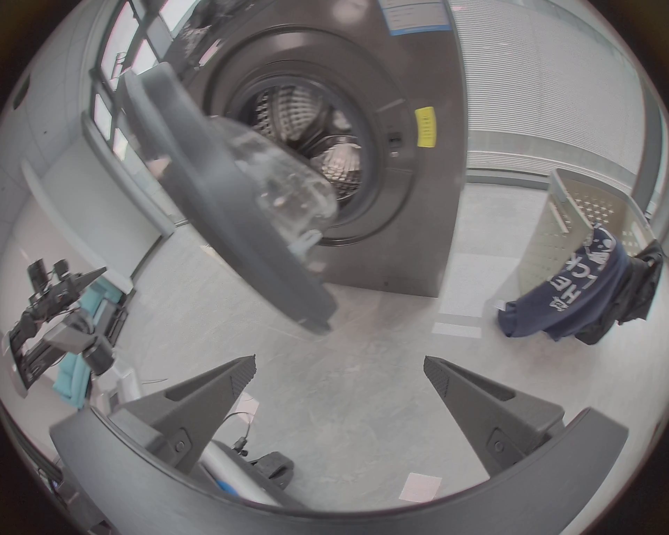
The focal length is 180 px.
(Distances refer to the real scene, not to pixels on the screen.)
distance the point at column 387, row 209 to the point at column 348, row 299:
383 mm
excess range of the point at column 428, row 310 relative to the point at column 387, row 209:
183 mm
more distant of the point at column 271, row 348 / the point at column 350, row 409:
the point at column 271, row 348
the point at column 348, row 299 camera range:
636 mm
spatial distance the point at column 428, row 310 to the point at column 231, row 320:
828 mm
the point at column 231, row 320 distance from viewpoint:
770 mm
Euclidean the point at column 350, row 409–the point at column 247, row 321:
550 mm
